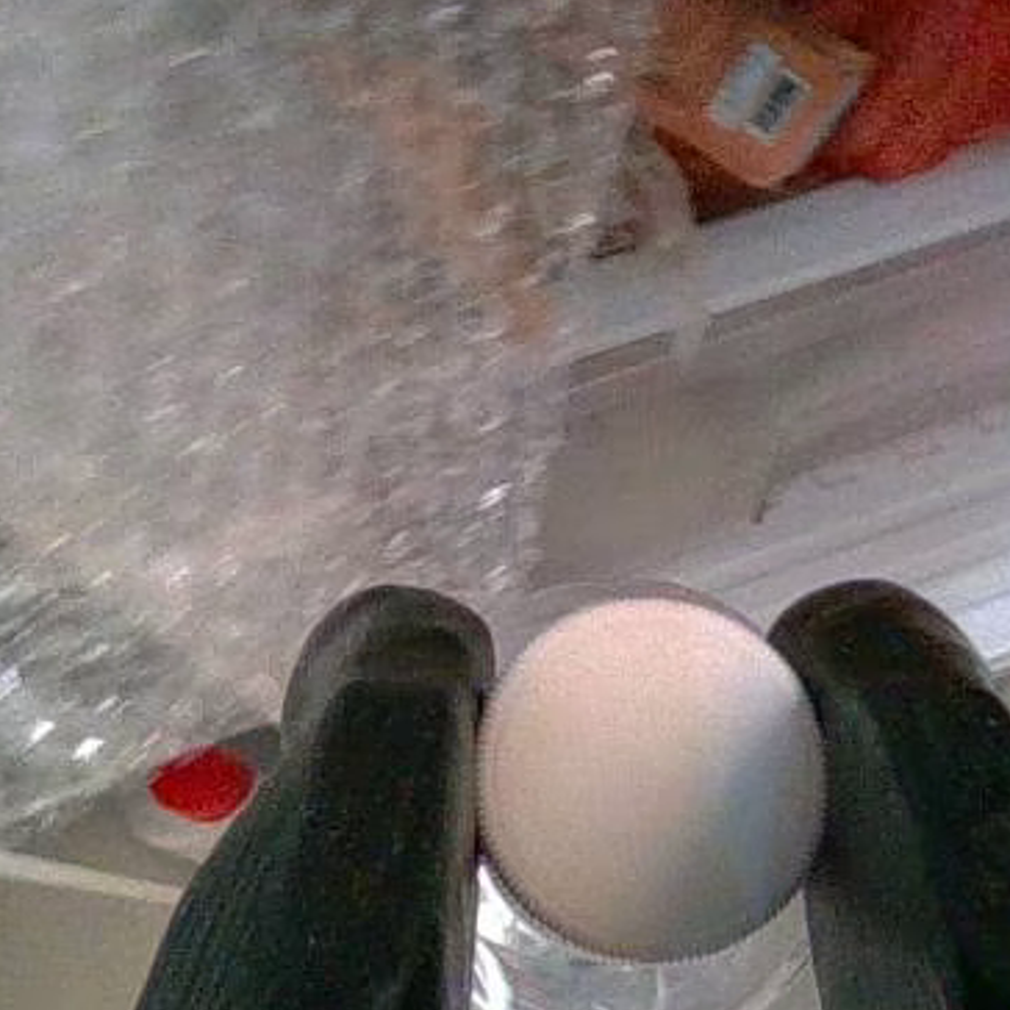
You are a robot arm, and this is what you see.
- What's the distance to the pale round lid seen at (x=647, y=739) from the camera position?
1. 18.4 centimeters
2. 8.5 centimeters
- 2
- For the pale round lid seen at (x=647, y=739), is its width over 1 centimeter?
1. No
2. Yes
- 2
